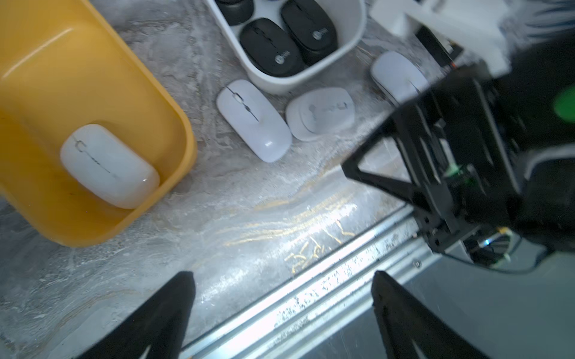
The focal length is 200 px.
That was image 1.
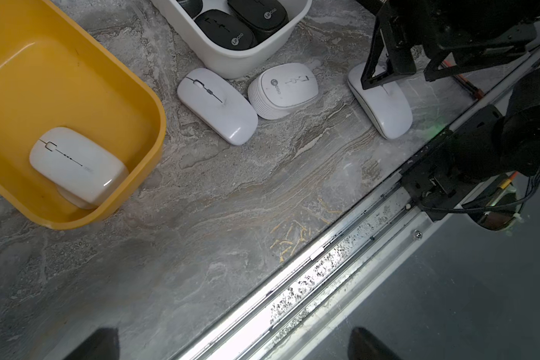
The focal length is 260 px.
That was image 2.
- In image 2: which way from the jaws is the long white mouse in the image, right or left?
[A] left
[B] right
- [A] left
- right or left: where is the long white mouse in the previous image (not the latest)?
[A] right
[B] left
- [A] right
